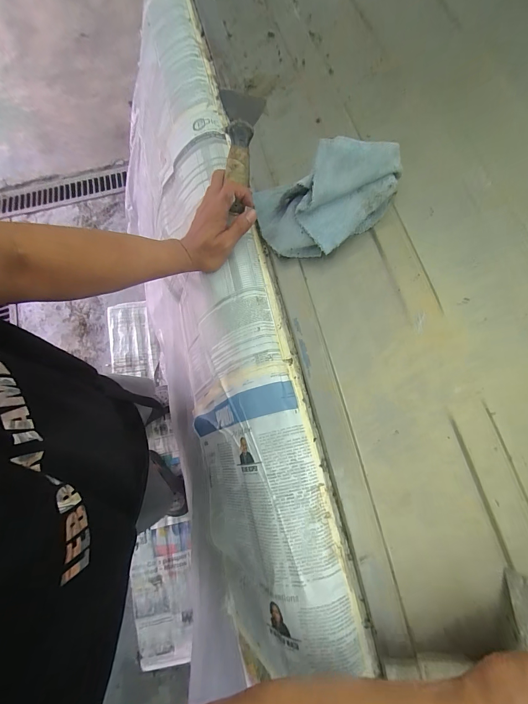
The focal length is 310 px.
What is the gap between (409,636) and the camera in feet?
1.058

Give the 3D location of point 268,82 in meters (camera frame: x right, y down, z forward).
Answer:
(0.010, -0.512, 0.597)

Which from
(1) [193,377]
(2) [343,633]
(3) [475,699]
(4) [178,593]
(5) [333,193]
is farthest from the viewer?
(4) [178,593]

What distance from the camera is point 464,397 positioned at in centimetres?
37.6

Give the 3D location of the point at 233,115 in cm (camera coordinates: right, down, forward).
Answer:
(-3.8, -30.7, 41.0)

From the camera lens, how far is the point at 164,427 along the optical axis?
132.6 cm

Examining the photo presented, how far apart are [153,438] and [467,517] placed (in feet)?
3.922

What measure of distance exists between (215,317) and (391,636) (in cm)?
44.3

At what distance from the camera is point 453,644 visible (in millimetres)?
317

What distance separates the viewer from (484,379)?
1.243 ft

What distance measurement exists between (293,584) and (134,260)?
43.8 centimetres

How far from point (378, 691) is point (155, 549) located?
114.0cm

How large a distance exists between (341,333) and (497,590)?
33.1cm

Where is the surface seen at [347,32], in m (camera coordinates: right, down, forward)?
(0.154, -0.583, 0.571)

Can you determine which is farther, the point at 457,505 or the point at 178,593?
the point at 178,593

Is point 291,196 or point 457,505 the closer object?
point 457,505

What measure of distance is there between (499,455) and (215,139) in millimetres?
642

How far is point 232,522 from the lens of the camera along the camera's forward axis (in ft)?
1.500

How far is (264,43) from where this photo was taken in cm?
63.8

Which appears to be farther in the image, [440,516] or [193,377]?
[193,377]

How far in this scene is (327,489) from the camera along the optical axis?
1.245 feet

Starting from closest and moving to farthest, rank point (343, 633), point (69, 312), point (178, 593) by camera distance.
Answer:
point (343, 633), point (178, 593), point (69, 312)

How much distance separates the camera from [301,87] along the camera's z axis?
567 mm
